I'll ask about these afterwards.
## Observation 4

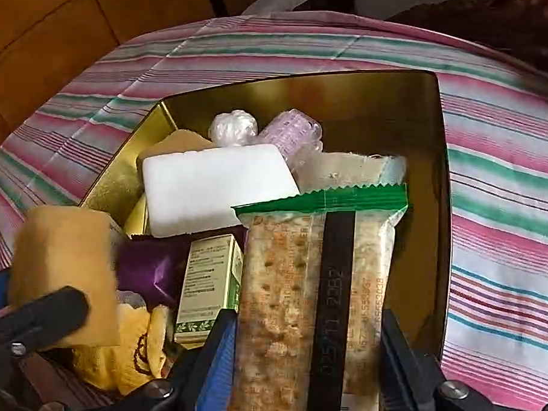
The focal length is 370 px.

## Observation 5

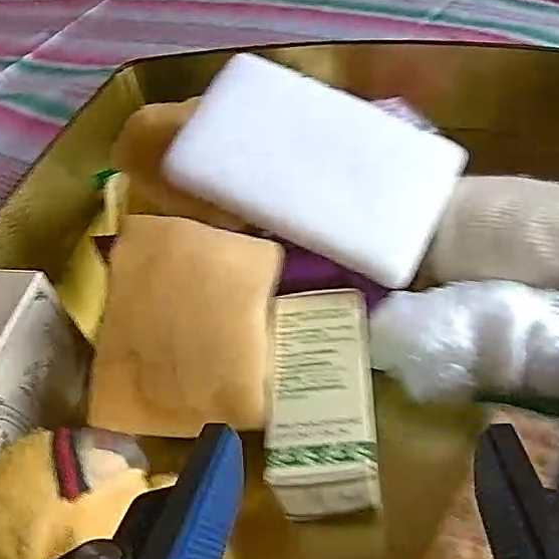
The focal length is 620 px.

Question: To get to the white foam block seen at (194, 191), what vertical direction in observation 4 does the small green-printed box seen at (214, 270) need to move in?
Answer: up

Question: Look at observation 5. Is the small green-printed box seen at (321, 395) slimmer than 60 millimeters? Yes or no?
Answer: yes

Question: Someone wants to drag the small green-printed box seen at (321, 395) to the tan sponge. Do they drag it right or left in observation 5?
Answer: left

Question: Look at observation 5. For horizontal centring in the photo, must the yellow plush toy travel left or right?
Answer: right

